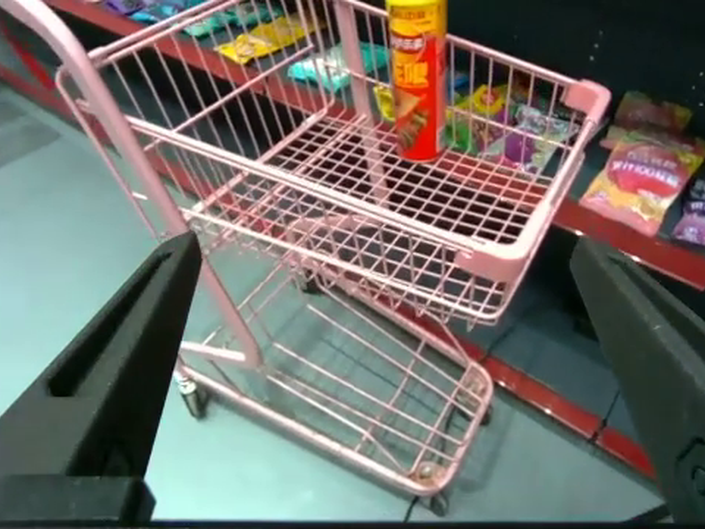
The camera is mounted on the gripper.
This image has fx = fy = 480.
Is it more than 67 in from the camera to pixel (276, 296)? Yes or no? no
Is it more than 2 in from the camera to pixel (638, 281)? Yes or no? yes
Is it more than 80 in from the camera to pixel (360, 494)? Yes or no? no
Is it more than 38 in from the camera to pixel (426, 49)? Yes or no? no
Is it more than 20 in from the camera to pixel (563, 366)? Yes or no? yes
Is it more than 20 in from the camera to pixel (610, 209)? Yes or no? yes
